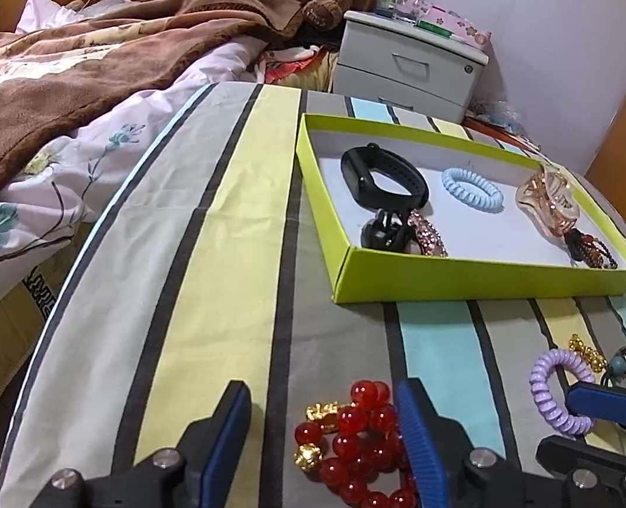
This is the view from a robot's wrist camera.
Need depth of pixel 310,330 from the camera. Roughly is fine.
Looks like 15 cm.
how far between pixel 529,145 and pixel 547,336
Roughly is fine.
Around 125 cm, point to point.
What's the camera depth reading for pixel 337,456? Roughly is fine.
Around 11 cm.
How far is pixel 106,272 located from pixel 310,330? Roughly is fine.
Just about 10 cm.
Tell me how far into the scene pixel 529,145 sits, measured from the camera. Roughly is fine.
About 113 cm from the camera.
Would pixel 547,336 be farther from the viewpoint than pixel 135,102? (yes/no)
No
